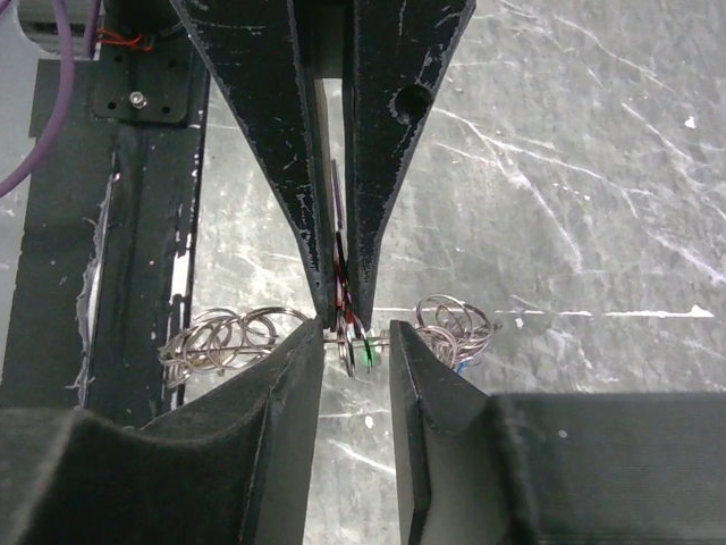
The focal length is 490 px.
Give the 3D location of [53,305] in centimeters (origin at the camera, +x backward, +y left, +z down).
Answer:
(-35.3, 21.9, 2.4)

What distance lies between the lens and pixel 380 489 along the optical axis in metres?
0.36

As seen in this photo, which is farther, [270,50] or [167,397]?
[167,397]

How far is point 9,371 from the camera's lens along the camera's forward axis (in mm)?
341

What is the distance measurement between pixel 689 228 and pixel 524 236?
15.6cm

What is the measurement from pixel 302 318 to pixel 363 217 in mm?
258

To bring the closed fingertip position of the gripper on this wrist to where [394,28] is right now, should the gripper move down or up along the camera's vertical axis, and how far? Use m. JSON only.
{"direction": "up", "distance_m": 0.061}

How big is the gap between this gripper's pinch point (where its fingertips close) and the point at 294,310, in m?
0.22

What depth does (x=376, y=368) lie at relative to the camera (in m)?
0.37

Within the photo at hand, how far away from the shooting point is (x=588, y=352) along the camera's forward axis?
394 millimetres

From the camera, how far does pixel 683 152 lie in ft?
1.44

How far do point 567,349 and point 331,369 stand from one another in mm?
190

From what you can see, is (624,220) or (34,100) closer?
(34,100)

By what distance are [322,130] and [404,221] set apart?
287 millimetres

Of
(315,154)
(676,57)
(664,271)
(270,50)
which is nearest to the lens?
(270,50)

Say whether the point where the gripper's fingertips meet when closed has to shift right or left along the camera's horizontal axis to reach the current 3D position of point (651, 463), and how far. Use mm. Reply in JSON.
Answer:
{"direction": "right", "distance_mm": 20}

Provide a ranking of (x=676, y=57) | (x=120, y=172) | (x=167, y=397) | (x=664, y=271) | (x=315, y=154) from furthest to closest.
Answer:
(x=676, y=57) > (x=664, y=271) > (x=120, y=172) > (x=167, y=397) > (x=315, y=154)

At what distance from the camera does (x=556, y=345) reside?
39.2 cm

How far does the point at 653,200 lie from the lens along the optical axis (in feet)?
1.40

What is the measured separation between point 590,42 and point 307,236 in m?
0.45

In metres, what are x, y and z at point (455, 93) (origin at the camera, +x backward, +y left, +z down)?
(-0.425, -0.081, -0.156)

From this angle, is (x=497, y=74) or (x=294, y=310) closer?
(x=294, y=310)

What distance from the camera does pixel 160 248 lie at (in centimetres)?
37.2

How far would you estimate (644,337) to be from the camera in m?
0.40

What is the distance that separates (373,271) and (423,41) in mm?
65

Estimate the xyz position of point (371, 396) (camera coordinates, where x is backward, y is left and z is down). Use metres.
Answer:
(-0.369, -0.007, 0.093)

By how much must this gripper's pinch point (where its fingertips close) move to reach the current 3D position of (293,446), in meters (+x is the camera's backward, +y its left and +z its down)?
(0.052, 0.012, 0.016)
